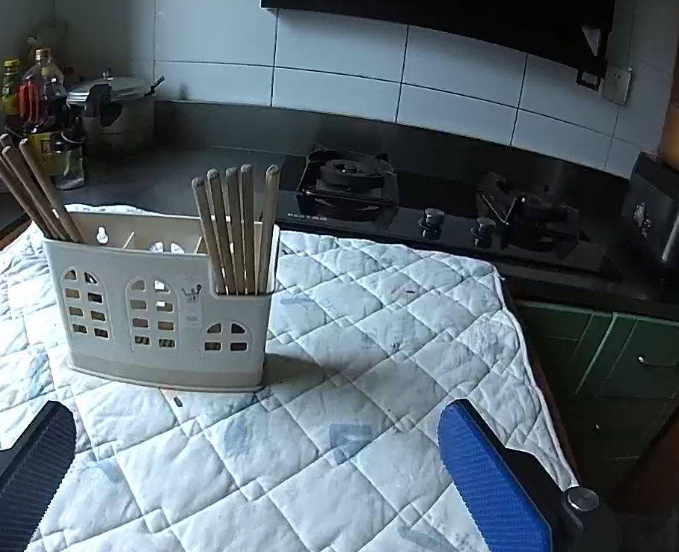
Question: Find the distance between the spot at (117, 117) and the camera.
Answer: Along the camera's viewing axis, the spot at (117, 117) is 0.925 m out.

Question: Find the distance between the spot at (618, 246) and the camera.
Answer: Relative to the camera, the spot at (618, 246) sits at a depth of 0.991 m.

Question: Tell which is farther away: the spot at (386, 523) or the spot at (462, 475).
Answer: Depth comparison of the spot at (386, 523) and the spot at (462, 475): the farther is the spot at (386, 523).

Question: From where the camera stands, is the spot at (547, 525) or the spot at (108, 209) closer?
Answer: The spot at (547, 525) and the spot at (108, 209) differ in depth, and the closer of them is the spot at (547, 525).

